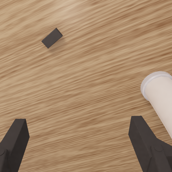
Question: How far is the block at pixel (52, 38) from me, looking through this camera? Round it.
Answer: 15 inches

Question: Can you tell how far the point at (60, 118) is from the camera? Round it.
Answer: 20 inches

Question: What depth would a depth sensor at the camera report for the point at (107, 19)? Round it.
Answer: 15 inches

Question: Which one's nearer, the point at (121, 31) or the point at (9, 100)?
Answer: the point at (121, 31)

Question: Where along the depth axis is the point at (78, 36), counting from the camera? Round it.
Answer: 16 inches

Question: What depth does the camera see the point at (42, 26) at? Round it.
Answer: 15 inches

